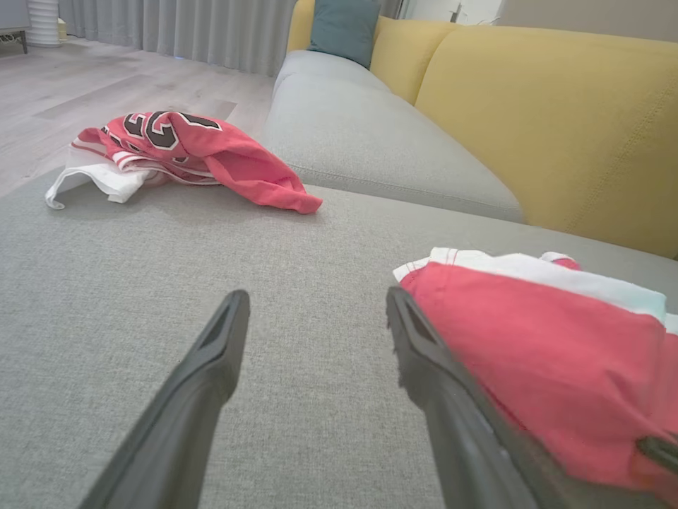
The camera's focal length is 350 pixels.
**Question:** Distance of the teal pillow at column 345, row 29 relative to the point at column 383, row 189? Round it.
**Answer:** Approx. 231 centimeters.

**Question:** Distance of the yellow backrest at column 571, row 119 relative to the point at column 609, row 248? Round it.
**Answer:** Approx. 33 centimeters.

**Question:** Distance of the point at column 616, row 428 relative to the point at column 97, row 100? Round it.
**Answer:** Approx. 221 centimeters.

